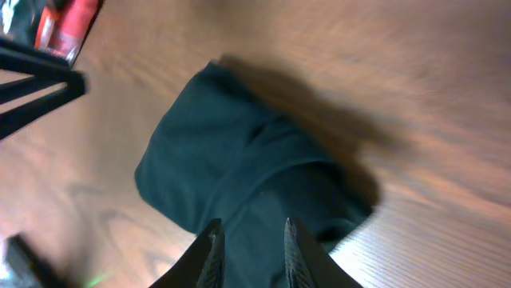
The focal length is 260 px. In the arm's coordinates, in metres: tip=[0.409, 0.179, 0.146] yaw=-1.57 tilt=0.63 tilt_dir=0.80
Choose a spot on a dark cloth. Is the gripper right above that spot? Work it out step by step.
Dark cloth: pixel (233, 167)
Going straight down, the gripper lands at: (318, 192)
Error right in the image ~ -0.067 m
Error up in the image ~ 0.014 m
Image right, in the arm's axes = (cos(yaw), sin(yaw)) = (cos(-1.57), sin(-1.57)) = (0.001, -1.000)
Image up, in the arm's axes = (-sin(yaw), cos(yaw)) = (1.000, 0.001)
Move = error right * image right + error up * image up = -0.067 * (0.001, -1.000) + 0.014 * (1.000, 0.001) = (0.014, 0.067) m
Target = tip + move = (0.409, 0.179) + (0.014, 0.067) = (0.423, 0.246) m
Length of the move = sqrt(0.014**2 + 0.067**2) = 0.068 m
Lined up (within 0.02 m)? 0.068 >= 0.02, so no
